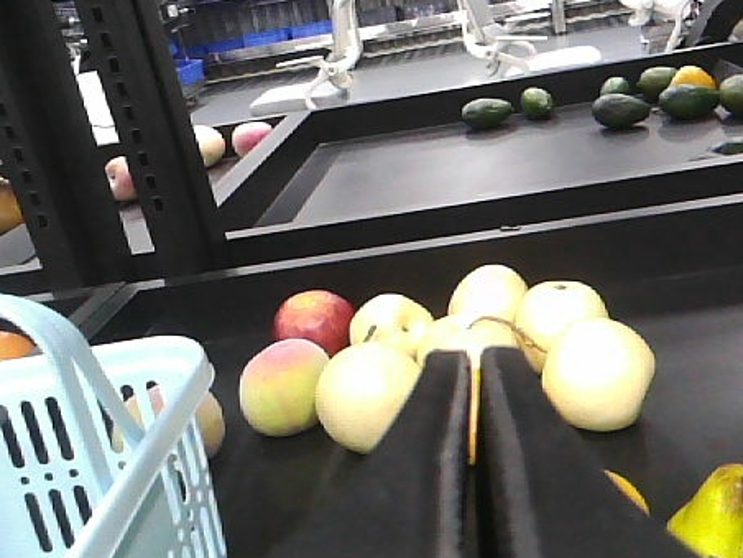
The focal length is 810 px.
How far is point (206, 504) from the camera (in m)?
0.50
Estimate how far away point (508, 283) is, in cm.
72.6
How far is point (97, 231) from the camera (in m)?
0.93
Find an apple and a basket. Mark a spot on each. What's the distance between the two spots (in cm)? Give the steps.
Apple: at (280, 377), depth: about 65.5 cm
Basket: at (130, 502), depth: about 37.6 cm
Gap in the image plane: about 0.4 cm
Depth gap = 65.5 - 37.6 = 27.9 cm
Total distance = sqrt(gap in the image plane^2 + depth gap^2) = sqrt(0.4^2 + 27.9^2) = 27.9 cm
